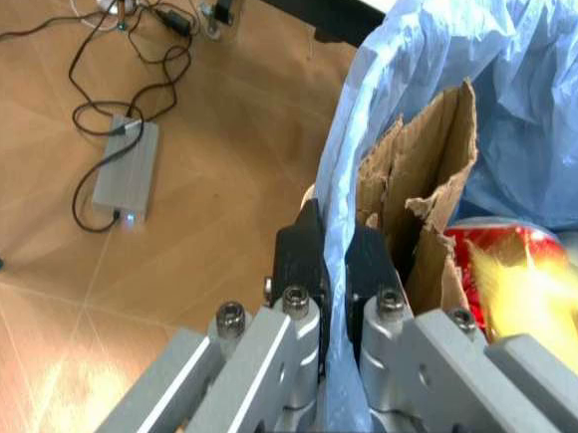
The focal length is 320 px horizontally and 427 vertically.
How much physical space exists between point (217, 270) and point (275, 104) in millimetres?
611

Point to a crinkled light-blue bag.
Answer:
(499, 69)

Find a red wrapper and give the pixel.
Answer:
(499,242)

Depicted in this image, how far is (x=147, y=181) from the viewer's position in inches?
38.51

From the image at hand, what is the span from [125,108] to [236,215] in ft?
1.517

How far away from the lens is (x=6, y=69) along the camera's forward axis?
40.16 inches

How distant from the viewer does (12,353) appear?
746 millimetres

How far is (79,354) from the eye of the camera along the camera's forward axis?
78.6 centimetres

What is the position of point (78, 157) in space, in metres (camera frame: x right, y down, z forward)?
(-0.630, -0.132, 0.976)

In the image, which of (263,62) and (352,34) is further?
(263,62)

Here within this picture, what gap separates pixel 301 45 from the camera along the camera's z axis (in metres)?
1.553

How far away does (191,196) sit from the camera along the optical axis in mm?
1046

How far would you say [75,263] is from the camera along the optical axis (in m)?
0.861

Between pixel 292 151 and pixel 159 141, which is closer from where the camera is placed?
pixel 159 141

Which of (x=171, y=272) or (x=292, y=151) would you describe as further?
(x=292, y=151)

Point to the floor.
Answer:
(210, 178)

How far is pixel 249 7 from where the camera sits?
5.044 ft

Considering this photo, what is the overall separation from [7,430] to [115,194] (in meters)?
0.464

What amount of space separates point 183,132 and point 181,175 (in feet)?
0.448

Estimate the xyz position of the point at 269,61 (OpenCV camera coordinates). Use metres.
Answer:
(-0.086, -0.514, 1.430)
